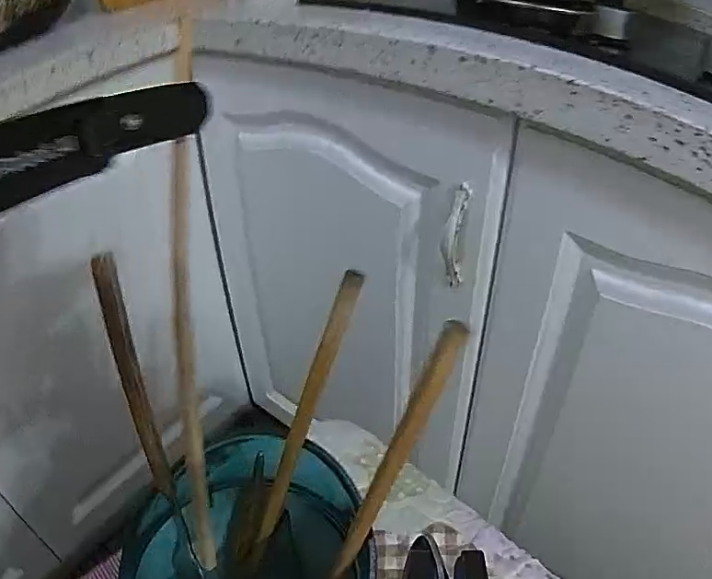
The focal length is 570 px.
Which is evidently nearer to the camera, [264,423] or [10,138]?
[10,138]

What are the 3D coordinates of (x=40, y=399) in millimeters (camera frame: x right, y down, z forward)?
(-431, 121, 674)

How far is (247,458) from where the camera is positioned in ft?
0.83

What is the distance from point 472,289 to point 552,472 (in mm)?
223

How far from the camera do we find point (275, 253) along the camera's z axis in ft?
2.42

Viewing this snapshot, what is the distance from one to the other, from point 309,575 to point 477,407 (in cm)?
38.8

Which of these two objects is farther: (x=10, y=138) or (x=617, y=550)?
(x=617, y=550)

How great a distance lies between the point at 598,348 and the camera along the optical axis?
44.9 cm

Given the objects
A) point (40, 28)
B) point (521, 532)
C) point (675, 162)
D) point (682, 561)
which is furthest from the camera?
point (40, 28)

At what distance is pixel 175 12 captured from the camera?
0.65 meters

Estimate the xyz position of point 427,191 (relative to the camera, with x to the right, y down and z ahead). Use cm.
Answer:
(6.2, -8.9, 50.4)

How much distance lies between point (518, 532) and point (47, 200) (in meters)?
0.71

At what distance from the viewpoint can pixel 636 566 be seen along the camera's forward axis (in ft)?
1.73

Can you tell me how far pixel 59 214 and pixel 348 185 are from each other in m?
0.34

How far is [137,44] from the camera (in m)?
0.57

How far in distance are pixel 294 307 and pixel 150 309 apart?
21.3cm

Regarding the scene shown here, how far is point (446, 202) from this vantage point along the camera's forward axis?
49.3 centimetres

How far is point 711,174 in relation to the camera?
0.973 ft

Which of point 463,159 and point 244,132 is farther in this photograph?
point 244,132

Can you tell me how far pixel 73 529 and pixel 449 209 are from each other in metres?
0.77

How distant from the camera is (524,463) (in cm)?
58.6

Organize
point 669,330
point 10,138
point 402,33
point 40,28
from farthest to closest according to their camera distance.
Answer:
1. point 40,28
2. point 402,33
3. point 669,330
4. point 10,138

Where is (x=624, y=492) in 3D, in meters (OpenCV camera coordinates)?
(0.269, 0.197, 0.497)
